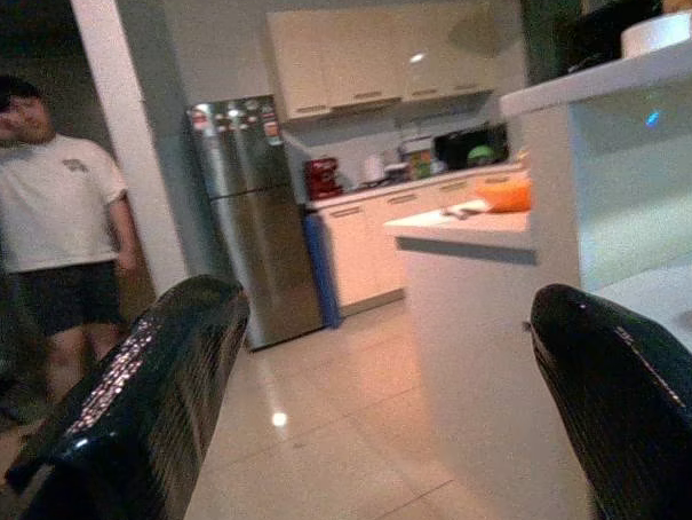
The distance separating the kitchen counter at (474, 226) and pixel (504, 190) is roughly 6 in.
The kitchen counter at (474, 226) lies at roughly 40 in from the camera.
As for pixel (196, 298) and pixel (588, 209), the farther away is pixel (588, 209).
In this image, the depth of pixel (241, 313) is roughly 4 in.
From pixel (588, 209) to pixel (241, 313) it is 31 in.
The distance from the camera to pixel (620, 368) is 3 in.
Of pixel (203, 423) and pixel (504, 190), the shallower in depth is pixel (203, 423).
